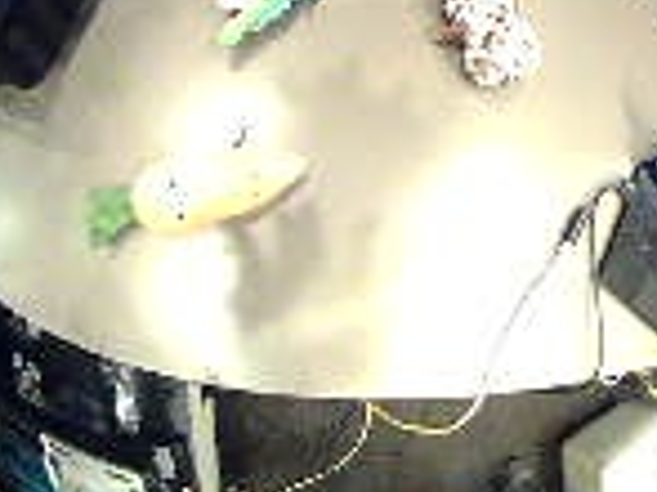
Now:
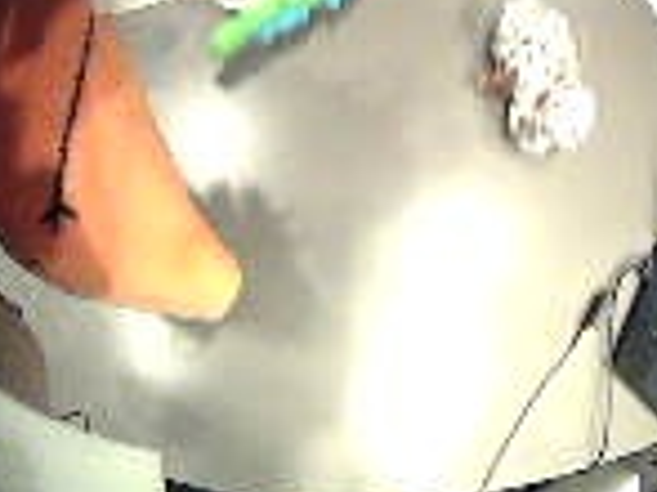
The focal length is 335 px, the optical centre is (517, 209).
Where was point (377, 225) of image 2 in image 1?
[362, 157]
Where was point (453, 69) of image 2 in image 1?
[414, 28]
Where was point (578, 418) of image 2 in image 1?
[570, 331]
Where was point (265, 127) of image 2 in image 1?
[268, 96]
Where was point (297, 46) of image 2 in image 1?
[285, 30]
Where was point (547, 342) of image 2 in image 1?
[526, 252]
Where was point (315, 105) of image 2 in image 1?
[303, 72]
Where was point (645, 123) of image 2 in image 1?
[614, 56]
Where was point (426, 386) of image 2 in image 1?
[416, 289]
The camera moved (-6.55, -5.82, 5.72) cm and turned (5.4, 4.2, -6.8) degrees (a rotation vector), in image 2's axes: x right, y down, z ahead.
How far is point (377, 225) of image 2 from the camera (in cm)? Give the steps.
Same point in image 1: (362, 157)
Lens distortion: too large to triangulate
Depth by eye ≈ 27.1 cm
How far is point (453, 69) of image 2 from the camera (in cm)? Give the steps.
Same point in image 1: (414, 28)
Lens distortion: too large to triangulate
Depth by eye ≈ 33.3 cm
